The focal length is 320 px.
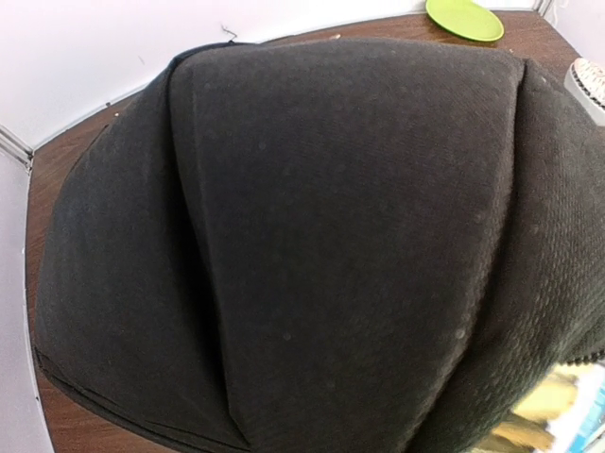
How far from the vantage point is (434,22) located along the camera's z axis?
0.454m

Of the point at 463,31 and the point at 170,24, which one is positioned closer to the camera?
the point at 170,24

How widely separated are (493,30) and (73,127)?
0.774 m

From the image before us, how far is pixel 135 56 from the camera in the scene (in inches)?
15.86

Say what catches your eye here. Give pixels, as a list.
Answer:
- black cloth [311,236]

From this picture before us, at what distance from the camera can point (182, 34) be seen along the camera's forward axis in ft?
1.335

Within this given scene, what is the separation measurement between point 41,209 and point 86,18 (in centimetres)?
30.2

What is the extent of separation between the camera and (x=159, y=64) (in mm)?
438

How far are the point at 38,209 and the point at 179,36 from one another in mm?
358

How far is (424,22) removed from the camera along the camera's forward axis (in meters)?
0.454

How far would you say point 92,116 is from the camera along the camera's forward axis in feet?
1.425

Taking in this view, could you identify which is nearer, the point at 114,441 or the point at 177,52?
the point at 114,441

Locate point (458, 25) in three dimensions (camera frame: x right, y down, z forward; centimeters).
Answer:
(26.6, -38.0, 44.2)

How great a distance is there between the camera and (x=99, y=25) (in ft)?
1.070

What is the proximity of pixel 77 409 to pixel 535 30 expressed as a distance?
1014mm

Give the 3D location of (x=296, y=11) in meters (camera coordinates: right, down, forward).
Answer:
(-0.024, -0.374, 0.439)

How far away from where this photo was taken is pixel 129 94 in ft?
1.464

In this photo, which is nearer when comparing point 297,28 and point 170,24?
point 170,24
